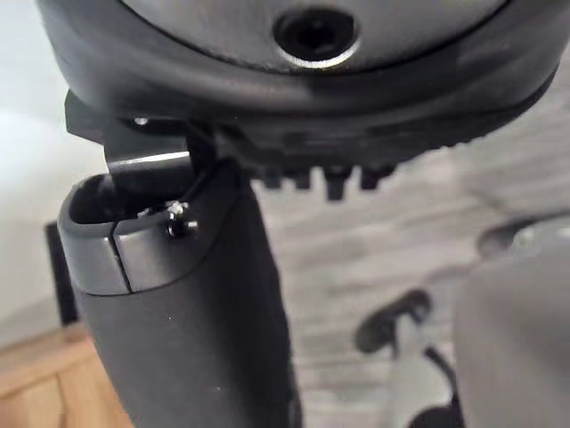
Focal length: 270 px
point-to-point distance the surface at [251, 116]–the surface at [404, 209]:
23.2 inches
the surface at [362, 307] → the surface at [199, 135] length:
25.0 inches
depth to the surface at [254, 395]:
2.6 inches
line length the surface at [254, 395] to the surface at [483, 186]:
24.7 inches
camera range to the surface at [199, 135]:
2.2 inches
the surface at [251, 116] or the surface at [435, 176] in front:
the surface at [251, 116]
